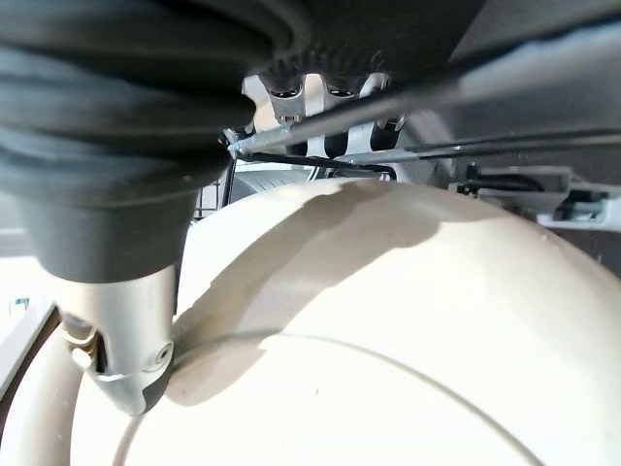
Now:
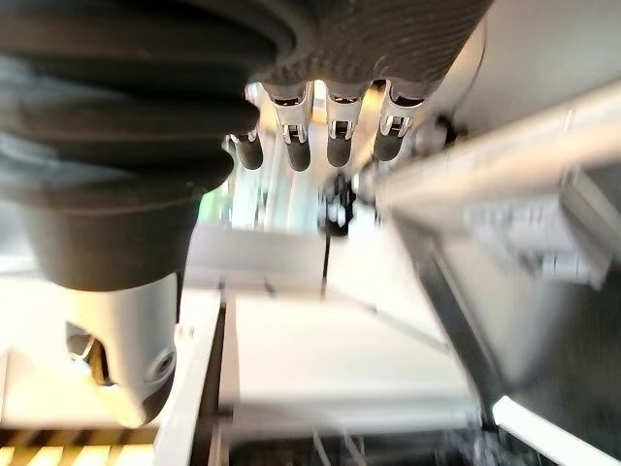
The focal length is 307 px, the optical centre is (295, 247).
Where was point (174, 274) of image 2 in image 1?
on the gripper
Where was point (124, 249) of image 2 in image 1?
on the gripper
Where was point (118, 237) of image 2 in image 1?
on the gripper
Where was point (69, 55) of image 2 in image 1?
on the gripper
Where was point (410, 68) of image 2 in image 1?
on the gripper
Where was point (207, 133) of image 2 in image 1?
on the gripper
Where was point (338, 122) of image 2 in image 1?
moved
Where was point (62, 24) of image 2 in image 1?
on the gripper
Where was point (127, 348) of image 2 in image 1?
on the gripper
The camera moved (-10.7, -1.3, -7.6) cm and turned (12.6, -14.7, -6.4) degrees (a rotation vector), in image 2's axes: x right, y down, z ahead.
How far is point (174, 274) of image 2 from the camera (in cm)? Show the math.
Match in image 1: it moves with the camera, so can't triangulate
Estimated depth ≈ 8.5 cm
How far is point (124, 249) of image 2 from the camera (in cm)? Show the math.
Match in image 1: it moves with the camera, so can't triangulate
Estimated depth ≈ 6.8 cm
